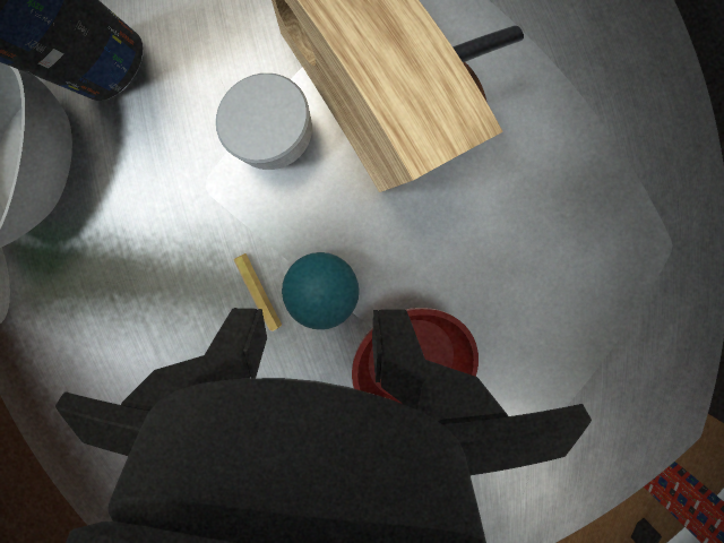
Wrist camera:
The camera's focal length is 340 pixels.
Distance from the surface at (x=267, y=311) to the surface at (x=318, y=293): 0.05 m
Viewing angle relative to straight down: 11°
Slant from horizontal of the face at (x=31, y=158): 85°
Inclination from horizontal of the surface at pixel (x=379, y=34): 0°
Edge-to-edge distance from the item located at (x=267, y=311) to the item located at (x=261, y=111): 0.05 m
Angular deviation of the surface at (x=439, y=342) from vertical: 90°
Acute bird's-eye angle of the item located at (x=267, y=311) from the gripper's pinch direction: 66°
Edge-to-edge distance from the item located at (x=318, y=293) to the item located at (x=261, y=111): 0.05 m
